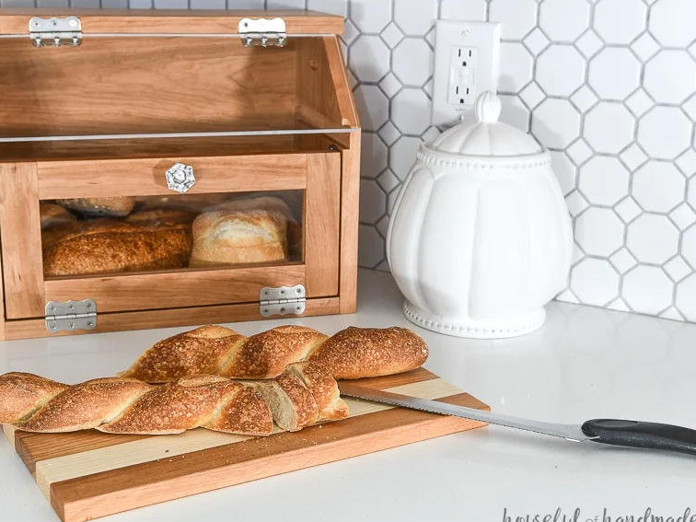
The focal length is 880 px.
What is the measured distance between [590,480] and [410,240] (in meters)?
0.46

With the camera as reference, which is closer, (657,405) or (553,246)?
(657,405)

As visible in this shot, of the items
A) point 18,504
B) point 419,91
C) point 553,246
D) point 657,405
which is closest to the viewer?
point 18,504

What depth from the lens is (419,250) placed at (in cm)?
117

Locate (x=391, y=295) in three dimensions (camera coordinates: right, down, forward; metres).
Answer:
(0.07, 0.05, 1.36)

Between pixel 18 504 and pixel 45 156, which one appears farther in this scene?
pixel 45 156

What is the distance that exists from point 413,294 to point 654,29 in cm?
48

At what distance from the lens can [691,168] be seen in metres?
1.21

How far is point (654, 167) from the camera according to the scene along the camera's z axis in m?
1.24

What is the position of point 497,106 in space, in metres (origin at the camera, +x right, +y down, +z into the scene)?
(0.20, -0.20, 1.17)

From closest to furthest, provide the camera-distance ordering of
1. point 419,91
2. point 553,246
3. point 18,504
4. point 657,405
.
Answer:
point 18,504 < point 657,405 < point 553,246 < point 419,91

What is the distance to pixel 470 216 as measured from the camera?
3.70 feet

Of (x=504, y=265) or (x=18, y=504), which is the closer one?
(x=18, y=504)

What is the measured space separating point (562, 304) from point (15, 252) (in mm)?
783

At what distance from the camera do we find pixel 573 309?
1.32m

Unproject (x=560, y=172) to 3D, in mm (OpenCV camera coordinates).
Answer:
(311, -130, 1302)

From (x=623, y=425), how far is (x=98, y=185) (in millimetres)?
688

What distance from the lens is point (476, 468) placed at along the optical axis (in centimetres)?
82

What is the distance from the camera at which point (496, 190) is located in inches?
44.3

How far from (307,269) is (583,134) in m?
0.44

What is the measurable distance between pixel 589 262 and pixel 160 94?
0.71 meters

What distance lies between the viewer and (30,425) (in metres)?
0.81

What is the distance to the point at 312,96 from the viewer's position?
53.7 inches
